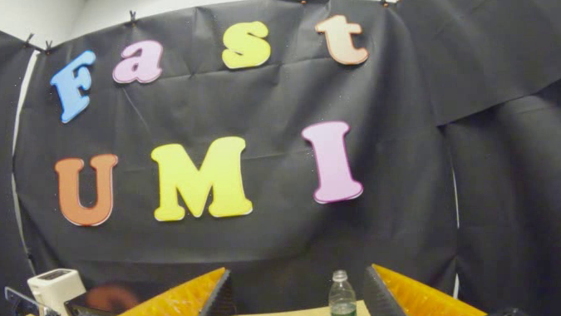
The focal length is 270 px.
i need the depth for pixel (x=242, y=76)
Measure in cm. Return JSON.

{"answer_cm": 98.8}

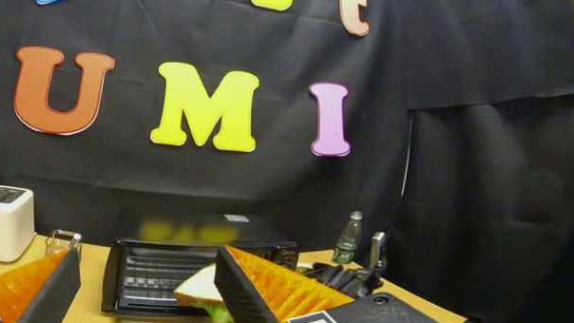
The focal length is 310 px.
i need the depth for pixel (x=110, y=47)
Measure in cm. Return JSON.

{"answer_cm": 73.4}

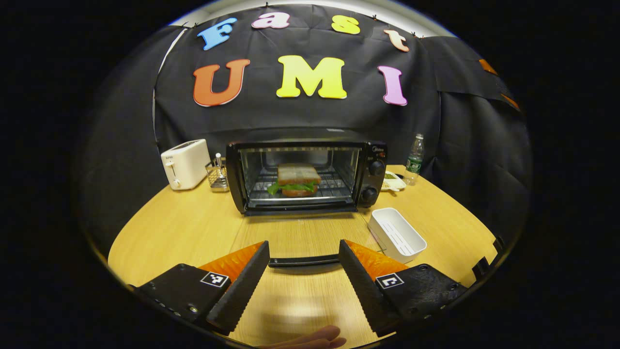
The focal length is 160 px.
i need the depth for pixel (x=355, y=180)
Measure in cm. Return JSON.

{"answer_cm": 32.7}

